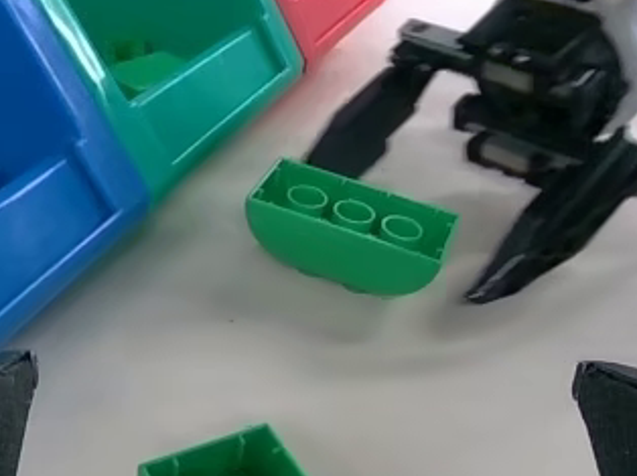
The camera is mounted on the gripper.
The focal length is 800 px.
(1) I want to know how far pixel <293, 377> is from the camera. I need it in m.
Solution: 0.22 m.
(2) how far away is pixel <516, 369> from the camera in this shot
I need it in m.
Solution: 0.24 m.
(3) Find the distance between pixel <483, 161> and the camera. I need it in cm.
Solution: 32 cm.
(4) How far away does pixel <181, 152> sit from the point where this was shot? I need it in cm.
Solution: 24 cm.
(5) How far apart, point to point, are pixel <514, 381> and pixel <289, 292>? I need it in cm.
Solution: 7 cm.
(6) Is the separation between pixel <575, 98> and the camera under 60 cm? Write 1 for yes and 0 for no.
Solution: 1
